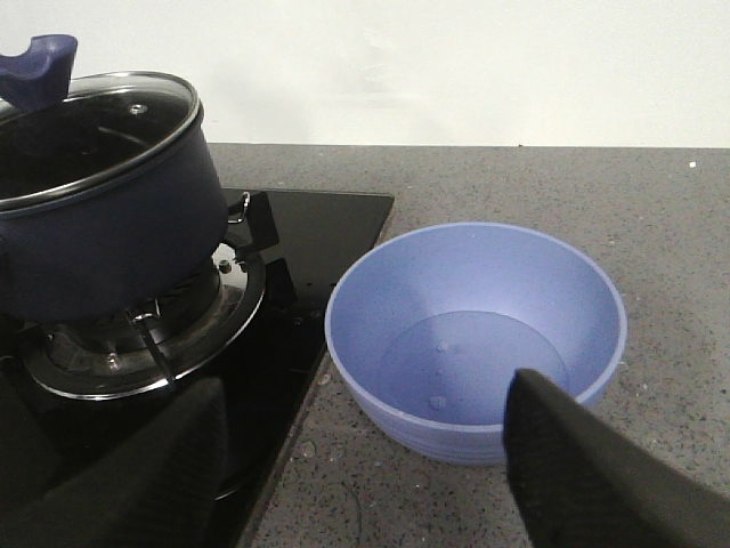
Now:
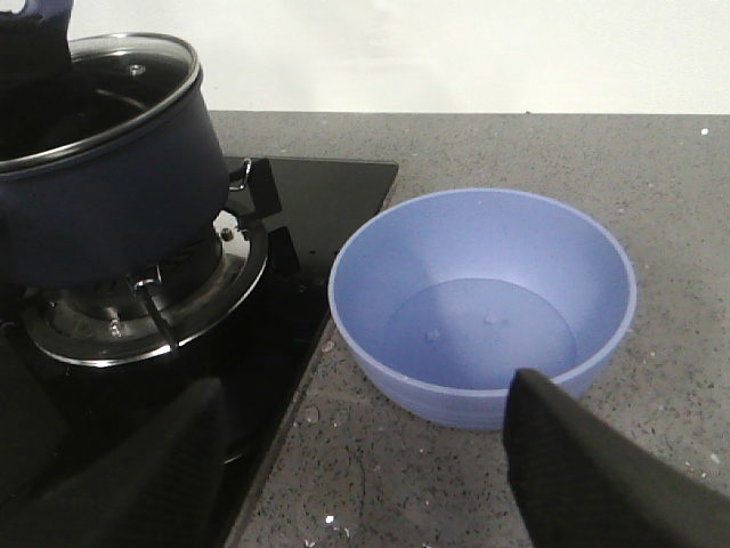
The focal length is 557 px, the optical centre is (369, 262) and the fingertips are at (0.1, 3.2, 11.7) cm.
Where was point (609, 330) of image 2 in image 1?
[601, 364]
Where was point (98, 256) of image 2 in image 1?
[98, 290]
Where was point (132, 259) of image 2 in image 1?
[132, 293]
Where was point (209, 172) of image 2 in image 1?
[209, 207]
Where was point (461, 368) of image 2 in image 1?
[456, 402]
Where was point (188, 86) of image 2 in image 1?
[189, 123]
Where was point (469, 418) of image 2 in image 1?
[464, 453]
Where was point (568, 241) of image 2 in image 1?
[559, 274]
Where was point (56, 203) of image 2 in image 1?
[57, 239]
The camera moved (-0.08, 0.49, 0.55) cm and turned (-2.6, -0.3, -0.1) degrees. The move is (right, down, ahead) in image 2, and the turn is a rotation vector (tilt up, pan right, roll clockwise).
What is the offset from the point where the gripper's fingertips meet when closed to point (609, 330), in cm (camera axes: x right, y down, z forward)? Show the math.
Match in image 1: (601, 364)
Lens distortion: small, but the point shifts too little to triangulate reliably
Estimated depth ≈ 25.7 cm
Right of the camera = (x − centre x) × depth ÷ focal length = (609 − 369) × 25.7 ÷ 557 = 11.1 cm
Down from the camera = (y − centre y) × depth ÷ focal length = (330 − 262) × 25.7 ÷ 557 = 3.1 cm
From the fingertips = (right, down, depth) − fingertips = (11.1, 3.1, 25.7) − (0.1, 3.2, 11.7) = (11.0, -0.1, 14.0) cm
Would closing now pinch that exact spot? no
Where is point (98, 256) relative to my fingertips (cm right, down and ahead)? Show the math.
Match in image 1: (98, 290)
Lens distortion: small
Corrected for the turn = (98, 290) rotated by (2.6, 0.3, 0.1) degrees = (102, 264)
Shift in y = 264 − 256 = 8 px, too small to triangulate
Estimated depth ≈ 30.9 cm
Right of the camera = (x − centre x) × depth ÷ focal length = (98 − 369) × 30.9 ÷ 557 = -15.0 cm
Down from the camera = (y − centre y) × depth ÷ focal length = (256 − 262) × 30.9 ÷ 557 = -0.3 cm
From the fingertips = (right, down, depth) − fingertips = (-15.0, -0.3, 30.9) − (0.1, 3.2, 11.7) = (-15.1, -3.5, 19.2) cm
Would closing now pinch that exact spot? no
